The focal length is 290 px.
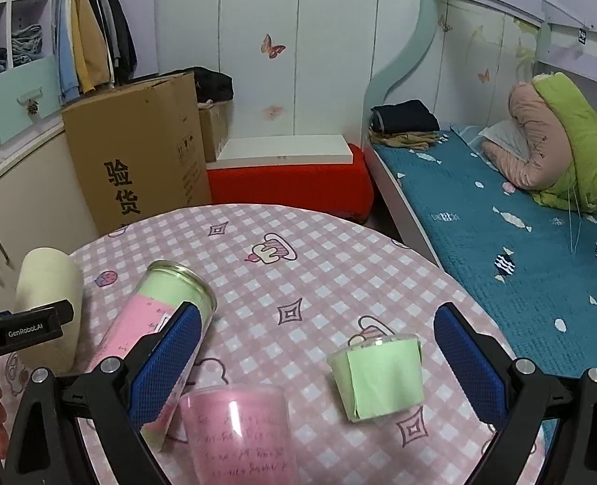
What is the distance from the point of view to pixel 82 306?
0.831 feet

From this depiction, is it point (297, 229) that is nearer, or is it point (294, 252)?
point (294, 252)

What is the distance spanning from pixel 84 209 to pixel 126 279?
36.78 inches

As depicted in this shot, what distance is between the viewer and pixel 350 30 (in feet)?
3.786

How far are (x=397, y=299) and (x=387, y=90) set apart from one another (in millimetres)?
1416

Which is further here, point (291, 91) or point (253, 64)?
point (291, 91)

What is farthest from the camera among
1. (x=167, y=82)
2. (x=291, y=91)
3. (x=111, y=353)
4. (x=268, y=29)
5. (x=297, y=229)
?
(x=291, y=91)

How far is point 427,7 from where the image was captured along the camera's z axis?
1.015 meters

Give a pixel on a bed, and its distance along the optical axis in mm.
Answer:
[527,257], 679 mm

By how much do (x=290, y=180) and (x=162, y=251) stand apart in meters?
1.009

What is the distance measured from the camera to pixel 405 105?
1.256 meters

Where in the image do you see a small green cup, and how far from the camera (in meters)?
[379,377], 0.152 meters

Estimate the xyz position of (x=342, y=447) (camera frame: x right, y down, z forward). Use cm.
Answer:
(2.7, 14.0, 16.1)

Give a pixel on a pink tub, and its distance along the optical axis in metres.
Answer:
(242, 448), 0.120 metres

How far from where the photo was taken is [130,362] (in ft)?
0.240

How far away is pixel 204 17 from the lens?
107.6 centimetres

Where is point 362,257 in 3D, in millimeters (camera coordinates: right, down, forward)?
(68, 17, 311)

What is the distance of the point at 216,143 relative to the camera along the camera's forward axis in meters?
1.252

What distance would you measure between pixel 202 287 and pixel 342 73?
1.441 meters

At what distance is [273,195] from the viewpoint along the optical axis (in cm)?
132.4
